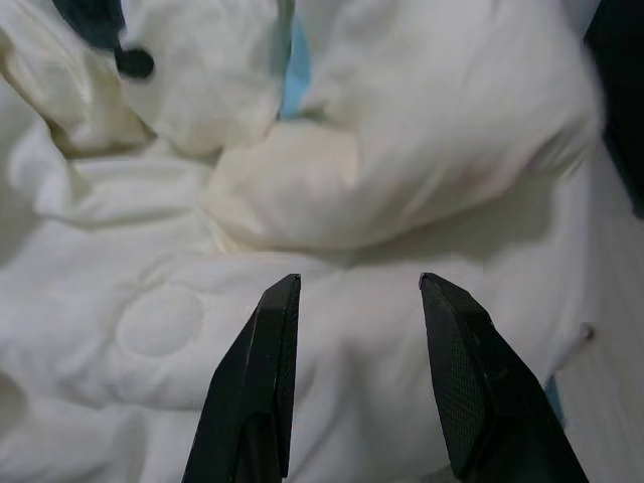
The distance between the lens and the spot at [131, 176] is 21.7 cm.
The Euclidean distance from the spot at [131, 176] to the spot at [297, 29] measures 11.6 cm.
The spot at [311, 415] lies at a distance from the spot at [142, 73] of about 18.3 cm.
